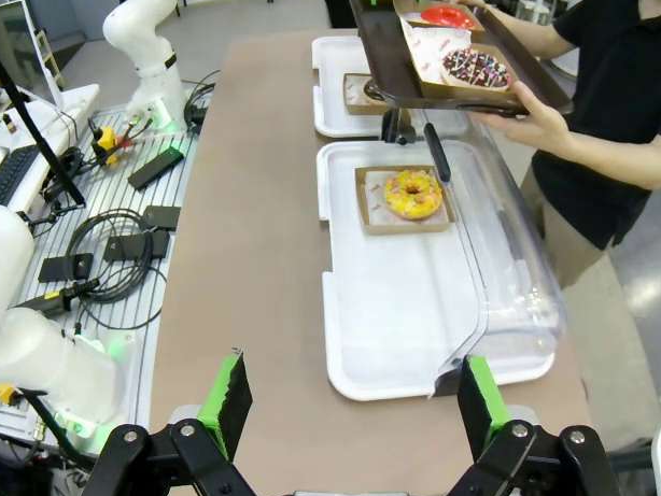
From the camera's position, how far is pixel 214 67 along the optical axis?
8.515 ft

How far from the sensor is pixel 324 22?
304.5 centimetres

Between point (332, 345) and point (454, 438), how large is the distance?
0.638 ft

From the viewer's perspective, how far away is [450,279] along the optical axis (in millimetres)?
552

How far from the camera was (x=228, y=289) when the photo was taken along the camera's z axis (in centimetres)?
55.4

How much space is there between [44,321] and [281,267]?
0.369m

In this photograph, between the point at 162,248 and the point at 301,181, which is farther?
the point at 162,248

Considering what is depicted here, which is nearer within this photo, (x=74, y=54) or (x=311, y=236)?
(x=311, y=236)

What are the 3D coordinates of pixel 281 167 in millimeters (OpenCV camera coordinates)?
(-90, -148, 702)

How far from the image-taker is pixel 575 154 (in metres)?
0.453

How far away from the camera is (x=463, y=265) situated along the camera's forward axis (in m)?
0.566

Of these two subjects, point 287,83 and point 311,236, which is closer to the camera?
point 311,236

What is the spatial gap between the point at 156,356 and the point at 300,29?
3.173m

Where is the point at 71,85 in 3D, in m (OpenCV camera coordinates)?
(-2.312, -1.466, 2.739)

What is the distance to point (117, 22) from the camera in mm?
698

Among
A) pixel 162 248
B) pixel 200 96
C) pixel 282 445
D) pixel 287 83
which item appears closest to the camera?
pixel 282 445

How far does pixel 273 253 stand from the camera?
1.937 feet

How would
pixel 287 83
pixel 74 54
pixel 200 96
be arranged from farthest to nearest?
pixel 74 54 > pixel 200 96 > pixel 287 83

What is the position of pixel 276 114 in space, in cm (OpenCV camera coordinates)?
(-11.7, -28.6, 80.1)

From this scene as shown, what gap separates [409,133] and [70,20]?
4.647 metres

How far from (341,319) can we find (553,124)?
0.385 metres

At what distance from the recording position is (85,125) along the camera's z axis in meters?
1.057

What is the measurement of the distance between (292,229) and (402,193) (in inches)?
7.25
